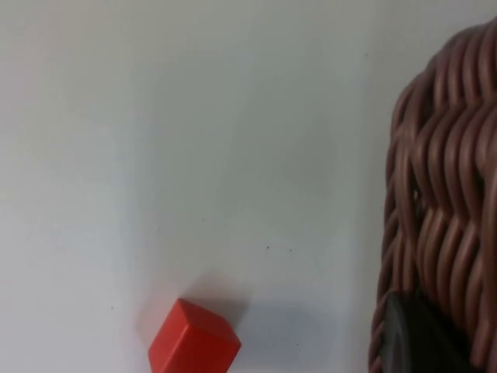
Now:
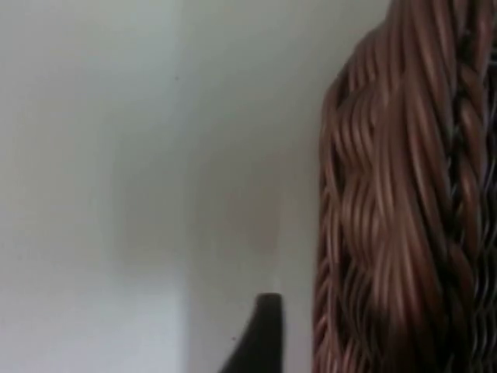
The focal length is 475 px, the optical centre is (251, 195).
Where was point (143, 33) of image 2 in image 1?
out of view
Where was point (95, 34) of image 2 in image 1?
out of view
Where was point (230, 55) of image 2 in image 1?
out of view
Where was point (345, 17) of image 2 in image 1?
out of view
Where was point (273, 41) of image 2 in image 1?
out of view
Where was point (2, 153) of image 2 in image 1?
out of view
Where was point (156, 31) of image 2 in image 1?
out of view
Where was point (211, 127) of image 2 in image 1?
out of view
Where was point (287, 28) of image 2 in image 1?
out of view
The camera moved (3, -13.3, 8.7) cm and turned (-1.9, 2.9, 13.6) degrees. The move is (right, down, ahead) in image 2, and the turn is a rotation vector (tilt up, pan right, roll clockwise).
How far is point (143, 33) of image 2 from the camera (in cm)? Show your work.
Same point in image 1: out of view, so can't triangulate
Estimated depth ≈ 12.7 cm
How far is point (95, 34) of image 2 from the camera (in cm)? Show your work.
Same point in image 1: out of view, so can't triangulate
Estimated depth ≈ 12.2 cm
